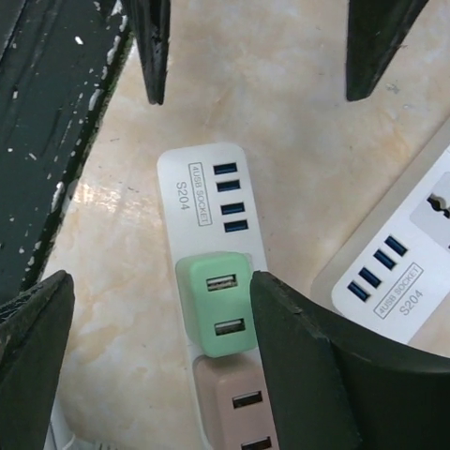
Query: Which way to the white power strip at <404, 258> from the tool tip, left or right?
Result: Right
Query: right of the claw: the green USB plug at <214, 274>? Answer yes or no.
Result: Yes
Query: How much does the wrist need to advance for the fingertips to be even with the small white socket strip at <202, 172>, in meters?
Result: 0.080 meters
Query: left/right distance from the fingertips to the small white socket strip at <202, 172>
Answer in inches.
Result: 0.8 inches to the right
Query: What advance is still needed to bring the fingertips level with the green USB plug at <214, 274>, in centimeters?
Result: 1.0 centimeters
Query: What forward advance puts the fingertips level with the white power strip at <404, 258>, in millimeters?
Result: 43 millimeters
